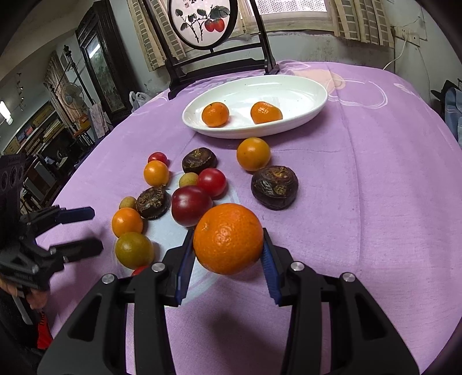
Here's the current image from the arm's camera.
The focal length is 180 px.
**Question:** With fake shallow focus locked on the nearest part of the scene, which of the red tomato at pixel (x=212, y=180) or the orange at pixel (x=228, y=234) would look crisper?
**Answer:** the orange

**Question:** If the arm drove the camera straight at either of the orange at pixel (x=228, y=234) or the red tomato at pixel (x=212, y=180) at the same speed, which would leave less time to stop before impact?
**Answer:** the orange

